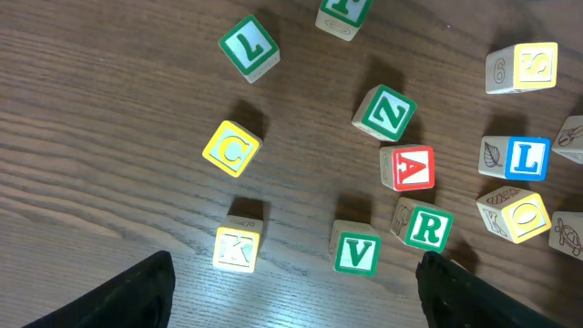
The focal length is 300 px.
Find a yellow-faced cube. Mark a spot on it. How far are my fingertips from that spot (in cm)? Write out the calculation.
Where the fingertips would meet: at (290, 269), depth: about 9.5 cm
Yellow-faced cube: at (233, 146), depth: about 20.1 cm
Forward = object depth - fingertip depth = 20.1 - 9.5 = 10.6 cm
Right of the fingertips: about -4.0 cm
Down from the fingertips: about -4.6 cm
Straight-line distance = sqrt(forward^2 + right^2 + down^2) = sqrt(10.6^2 + (-4.0)^2 + (-4.6)^2) = 12.2 cm
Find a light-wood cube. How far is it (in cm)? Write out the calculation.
Position in the image: (511, 208)
Opposite edges: (502, 187), (526, 240)
Span in pixels = sqrt((526 - 502)^2 + (240 - 187)^2) = 58 px
Physical span: about 4.2 cm
Distance = focal length * physical span / span in pixels = 300 * 4.2 / 58 = 21.7 cm
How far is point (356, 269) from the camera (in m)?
0.21
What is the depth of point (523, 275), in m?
0.25
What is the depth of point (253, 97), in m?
0.23
